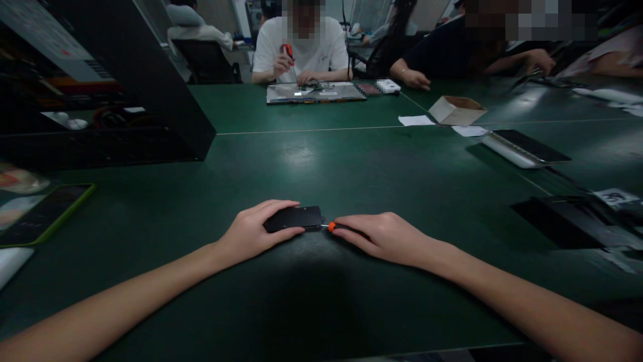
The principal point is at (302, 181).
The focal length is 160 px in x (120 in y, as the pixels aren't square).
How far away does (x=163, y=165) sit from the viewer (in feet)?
1.36

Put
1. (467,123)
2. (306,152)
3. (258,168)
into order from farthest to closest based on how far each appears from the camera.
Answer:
(467,123), (306,152), (258,168)

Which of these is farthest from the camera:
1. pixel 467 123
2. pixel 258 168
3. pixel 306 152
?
pixel 467 123

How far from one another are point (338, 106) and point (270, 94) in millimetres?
321

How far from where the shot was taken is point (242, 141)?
0.48 metres

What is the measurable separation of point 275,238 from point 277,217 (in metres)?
0.04

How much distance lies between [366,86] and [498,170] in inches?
29.36

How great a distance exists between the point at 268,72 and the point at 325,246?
1.03 meters

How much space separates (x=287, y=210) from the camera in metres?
0.26

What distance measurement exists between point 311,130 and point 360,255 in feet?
1.50

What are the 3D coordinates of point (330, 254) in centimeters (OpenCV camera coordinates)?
(4.5, 15.5, 25.0)

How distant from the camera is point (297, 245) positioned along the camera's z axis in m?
0.26

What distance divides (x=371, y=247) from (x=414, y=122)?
1.951ft

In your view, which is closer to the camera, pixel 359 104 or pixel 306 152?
pixel 306 152

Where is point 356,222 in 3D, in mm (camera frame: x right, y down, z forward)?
(77, 78, 222)

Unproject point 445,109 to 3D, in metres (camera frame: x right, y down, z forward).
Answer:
(0.475, -0.315, 0.518)

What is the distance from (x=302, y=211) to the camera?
10.13 inches

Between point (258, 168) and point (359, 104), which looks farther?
point (359, 104)

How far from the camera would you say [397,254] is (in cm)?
20.2

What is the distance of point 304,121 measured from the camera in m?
0.54

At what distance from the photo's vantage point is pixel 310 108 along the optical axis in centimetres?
61.6

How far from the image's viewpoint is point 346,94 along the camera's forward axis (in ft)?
2.32
